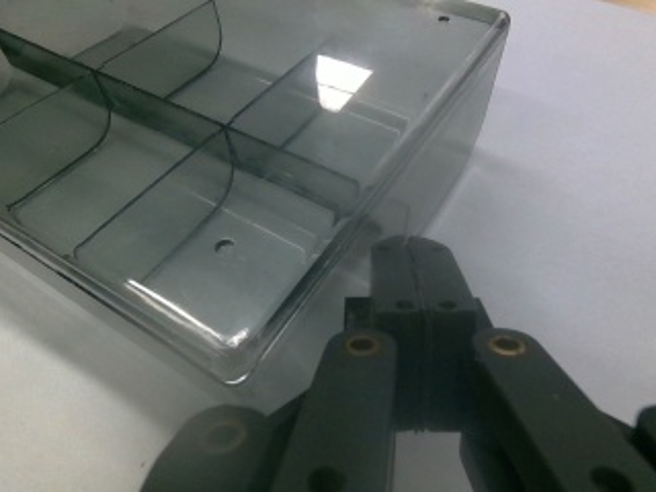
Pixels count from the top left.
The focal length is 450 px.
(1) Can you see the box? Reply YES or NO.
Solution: YES
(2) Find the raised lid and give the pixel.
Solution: No raised lid in this image
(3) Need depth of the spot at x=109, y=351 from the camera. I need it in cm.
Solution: 11.7 centimetres
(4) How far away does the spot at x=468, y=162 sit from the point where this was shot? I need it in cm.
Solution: 15.3 centimetres
